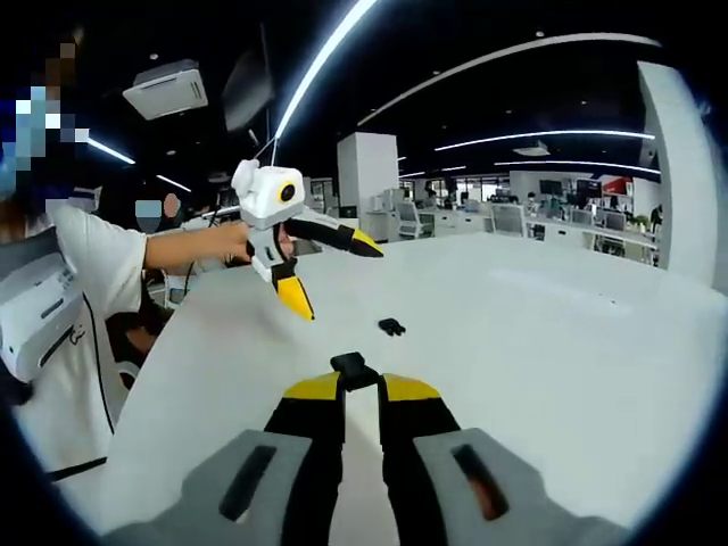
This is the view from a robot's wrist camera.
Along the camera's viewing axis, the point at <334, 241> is 324 millimetres out.
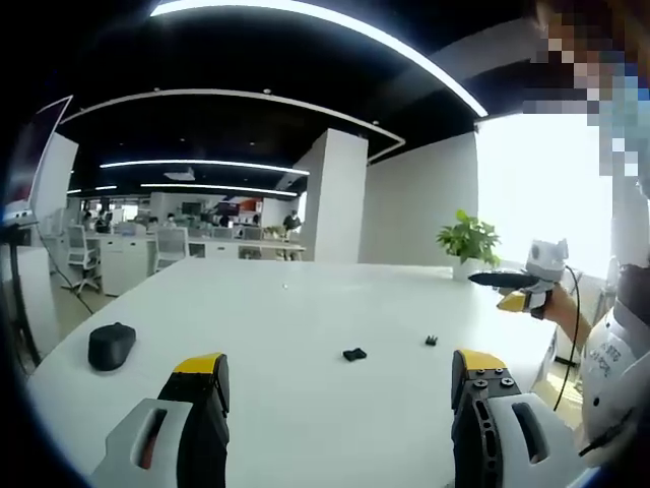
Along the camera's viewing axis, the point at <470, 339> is 328 millimetres out.
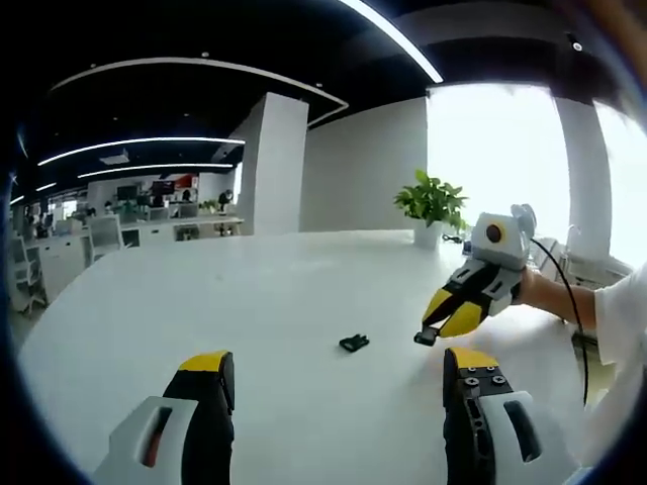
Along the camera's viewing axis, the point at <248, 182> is 3088 millimetres out.
